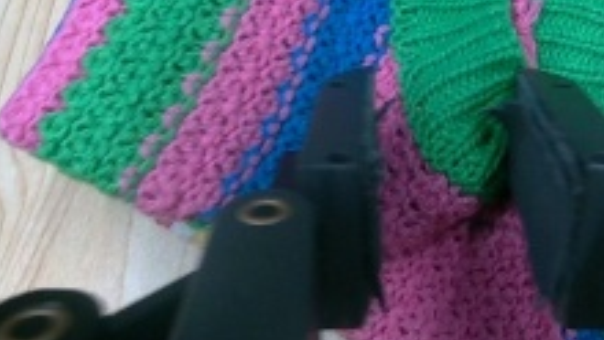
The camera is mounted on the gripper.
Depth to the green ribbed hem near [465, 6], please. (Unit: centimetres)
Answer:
10.0
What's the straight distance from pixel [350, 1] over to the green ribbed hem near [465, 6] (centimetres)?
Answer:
2.1
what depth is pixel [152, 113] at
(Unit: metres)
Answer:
0.113
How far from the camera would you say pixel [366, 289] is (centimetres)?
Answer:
8.2
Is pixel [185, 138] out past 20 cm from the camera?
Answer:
No.
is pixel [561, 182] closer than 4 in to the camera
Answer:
Yes.
